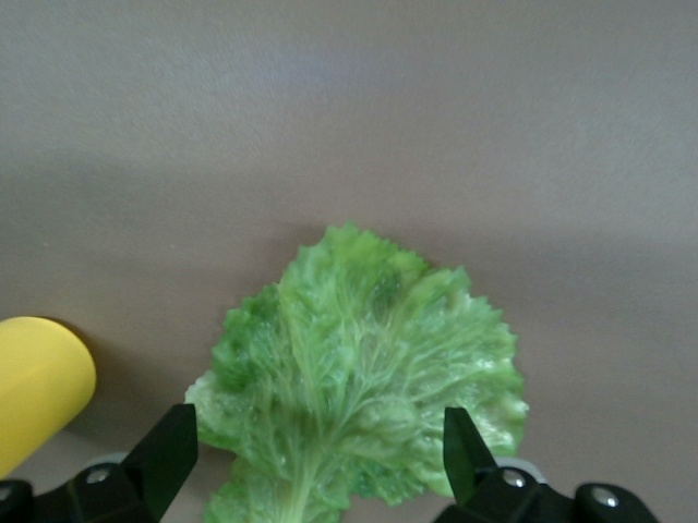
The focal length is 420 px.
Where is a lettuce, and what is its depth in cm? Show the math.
Position in the image: (340, 365)
Edge pixels: (186, 397), (514, 346)
Size in the image = √((514 - 186)² + (397 - 346)²) = 332 px
Actual size ≈ 12.6 cm
Distance = focal length · actual size / size in the image = 420 · 12.6 / 332 = 15.9 cm
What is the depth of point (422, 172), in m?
0.15
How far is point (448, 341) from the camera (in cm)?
15.4
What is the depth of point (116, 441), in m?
0.18
